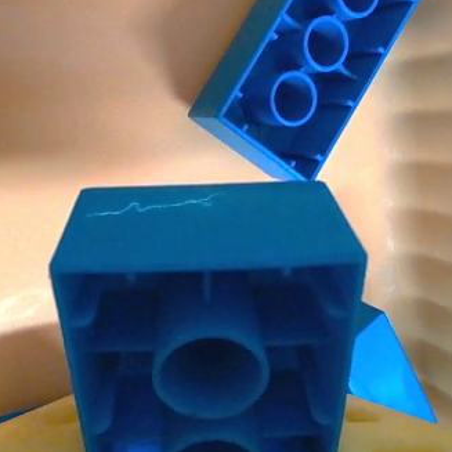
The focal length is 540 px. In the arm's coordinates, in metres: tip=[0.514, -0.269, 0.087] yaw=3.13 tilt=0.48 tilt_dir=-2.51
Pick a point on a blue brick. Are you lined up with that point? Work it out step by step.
Blue brick: at (311, 44)
Spot straight below the gripper: (211, 414)
Offset right in the image: about 0.044 m
Offset up in the image: about 0.069 m
Image right, in the arm's axes = (cos(yaw), sin(yaw)) = (cos(3.13), sin(3.13)) = (-1.000, 0.012)
Image up, in the arm's axes = (-sin(yaw), cos(yaw)) = (-0.012, -1.000)
Move = offset right * image right + offset up * image up = 0.044 * (-1.000, 0.012) + 0.069 * (-0.012, -1.000) = (-0.045, -0.068) m
Goal = tip + move = (0.514, -0.269) + (-0.045, -0.068) = (0.469, -0.337) m
Distance to move = sqrt((-0.045)^2 + (-0.068)^2) = 0.082 m
Lined up (within 0.02 m)? 0.082 >= 0.02, so no
